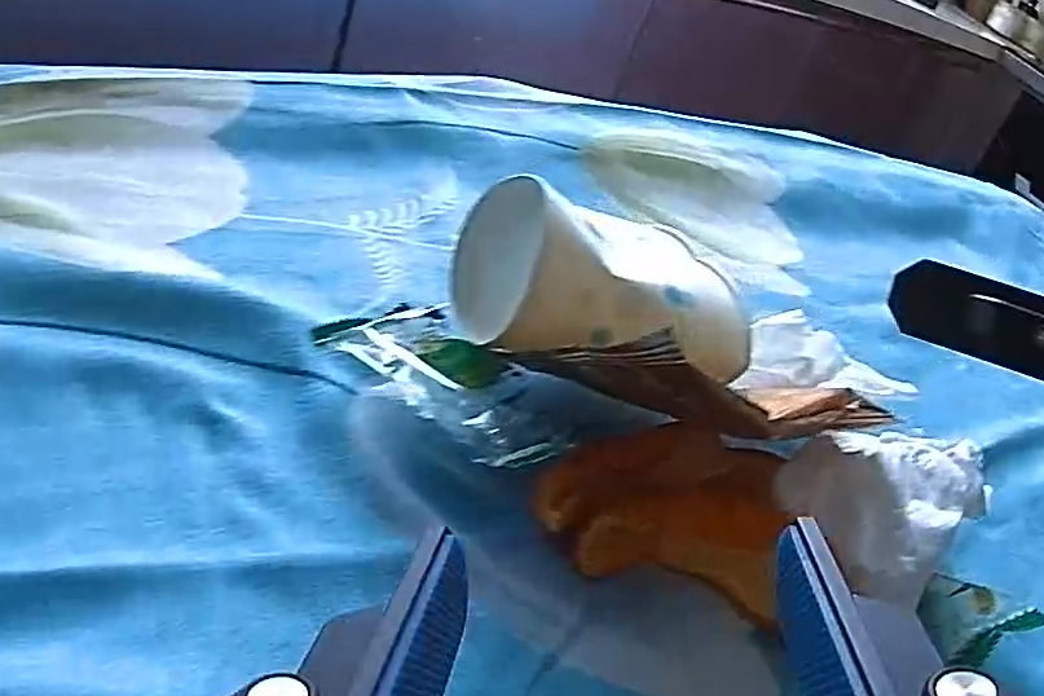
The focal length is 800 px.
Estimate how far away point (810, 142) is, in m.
0.526
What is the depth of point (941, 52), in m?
1.291
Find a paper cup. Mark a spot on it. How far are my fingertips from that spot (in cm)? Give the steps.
Where the fingertips would meet: at (617, 547), depth ≈ 13.1 cm
Paper cup: at (542, 269), depth ≈ 21.8 cm
Forward = object depth - fingertip depth = 21.8 - 13.1 = 8.7 cm
Right of the fingertips ≈ -2.1 cm
Down from the fingertips ≈ -5.4 cm
Total distance = sqrt(forward^2 + right^2 + down^2) = sqrt(8.7^2 + (-2.1)^2 + (-5.4)^2) = 10.5 cm
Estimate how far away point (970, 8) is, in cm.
175.9
